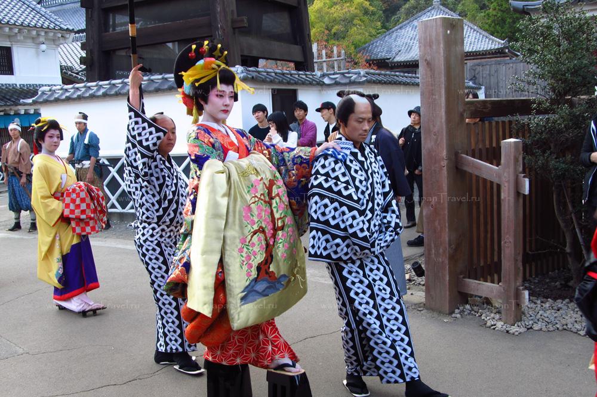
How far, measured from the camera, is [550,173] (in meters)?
4.65

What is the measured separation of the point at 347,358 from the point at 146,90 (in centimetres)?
680

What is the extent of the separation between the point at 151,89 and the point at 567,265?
6.46 m

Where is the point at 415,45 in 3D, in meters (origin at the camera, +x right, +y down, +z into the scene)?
(5.99, -7.82, 29.22)

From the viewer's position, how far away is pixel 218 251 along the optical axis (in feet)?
9.03

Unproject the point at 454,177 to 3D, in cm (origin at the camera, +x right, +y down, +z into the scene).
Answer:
(121, -16, 442)

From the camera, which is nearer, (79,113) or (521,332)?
(521,332)

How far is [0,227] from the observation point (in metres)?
10.5

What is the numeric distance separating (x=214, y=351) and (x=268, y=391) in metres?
0.43

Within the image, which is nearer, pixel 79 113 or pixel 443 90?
pixel 443 90

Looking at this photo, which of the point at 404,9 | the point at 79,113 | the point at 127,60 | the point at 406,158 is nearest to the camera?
the point at 406,158

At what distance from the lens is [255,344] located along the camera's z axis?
10.1ft

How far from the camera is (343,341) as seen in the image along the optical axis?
3.43 metres

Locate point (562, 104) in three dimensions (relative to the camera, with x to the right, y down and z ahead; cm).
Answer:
(214, -76, 464)

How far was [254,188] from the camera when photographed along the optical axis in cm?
290

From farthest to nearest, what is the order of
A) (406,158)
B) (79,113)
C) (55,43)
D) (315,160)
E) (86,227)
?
(55,43), (79,113), (406,158), (86,227), (315,160)

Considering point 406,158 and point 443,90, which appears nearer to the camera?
point 443,90

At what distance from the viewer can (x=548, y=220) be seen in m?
5.28

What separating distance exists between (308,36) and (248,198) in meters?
9.22

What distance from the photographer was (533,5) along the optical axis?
10773mm

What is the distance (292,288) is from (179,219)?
1.20 m

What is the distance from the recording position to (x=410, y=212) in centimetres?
812

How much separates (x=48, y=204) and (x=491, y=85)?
1754 cm
